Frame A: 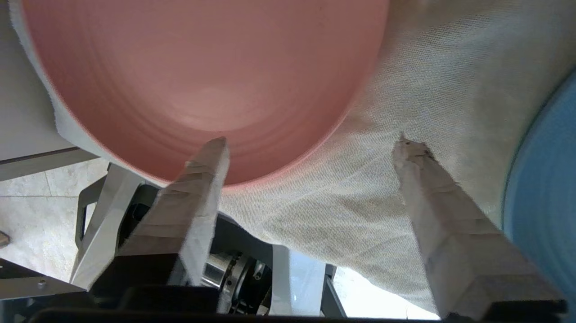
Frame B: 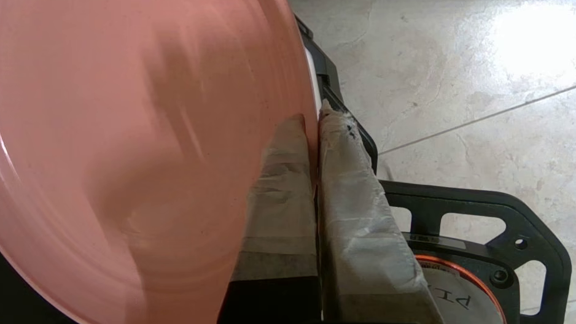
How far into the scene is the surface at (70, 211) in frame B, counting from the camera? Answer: ~0.218 meters.
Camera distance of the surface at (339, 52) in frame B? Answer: ~0.638 meters.
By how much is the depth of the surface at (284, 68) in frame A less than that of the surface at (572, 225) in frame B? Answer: 0.428 meters.
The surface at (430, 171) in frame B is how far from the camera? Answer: ~0.646 meters.
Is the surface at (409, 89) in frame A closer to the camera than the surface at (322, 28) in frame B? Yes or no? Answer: Yes.
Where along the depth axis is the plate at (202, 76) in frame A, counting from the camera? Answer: ~0.192 meters.
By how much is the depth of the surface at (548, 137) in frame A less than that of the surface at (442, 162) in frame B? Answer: 0.506 meters.
